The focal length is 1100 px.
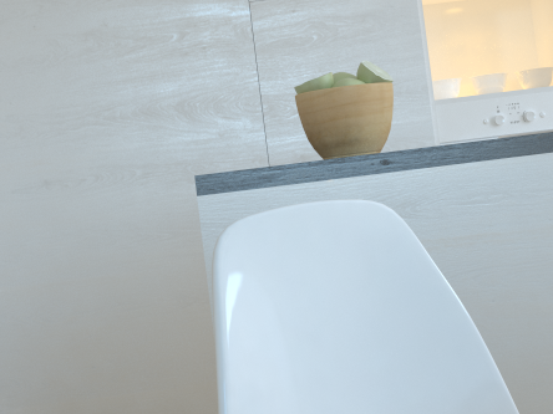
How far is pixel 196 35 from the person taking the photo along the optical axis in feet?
12.8

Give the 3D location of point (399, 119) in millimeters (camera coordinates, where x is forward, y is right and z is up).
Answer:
(3943, 439, 313)

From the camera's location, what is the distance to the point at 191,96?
3904mm

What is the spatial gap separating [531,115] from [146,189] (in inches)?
55.4

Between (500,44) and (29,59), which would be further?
(500,44)

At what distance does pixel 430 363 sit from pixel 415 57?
109 inches

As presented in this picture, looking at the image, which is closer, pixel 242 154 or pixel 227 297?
pixel 227 297

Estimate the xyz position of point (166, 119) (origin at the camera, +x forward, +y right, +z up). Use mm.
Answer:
(3902, -392, 311)

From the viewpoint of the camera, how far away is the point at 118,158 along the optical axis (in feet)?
12.8

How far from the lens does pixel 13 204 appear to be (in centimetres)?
388

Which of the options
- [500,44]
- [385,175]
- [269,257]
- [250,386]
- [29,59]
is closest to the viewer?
[250,386]

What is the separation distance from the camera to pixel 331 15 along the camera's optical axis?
3.92 m

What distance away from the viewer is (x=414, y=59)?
12.9 ft

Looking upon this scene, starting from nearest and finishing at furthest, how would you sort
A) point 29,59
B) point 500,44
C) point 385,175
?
point 385,175 < point 29,59 < point 500,44

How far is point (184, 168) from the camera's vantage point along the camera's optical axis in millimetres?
3910

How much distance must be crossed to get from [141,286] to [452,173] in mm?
1983

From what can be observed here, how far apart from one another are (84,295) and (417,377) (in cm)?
276

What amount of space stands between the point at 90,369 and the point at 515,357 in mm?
2098

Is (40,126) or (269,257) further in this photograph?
(40,126)

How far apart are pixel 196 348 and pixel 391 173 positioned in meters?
1.95

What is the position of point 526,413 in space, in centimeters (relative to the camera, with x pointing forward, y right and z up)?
(216, 48, -40)

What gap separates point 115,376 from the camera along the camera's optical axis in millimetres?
3918

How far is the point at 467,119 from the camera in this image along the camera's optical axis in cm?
398
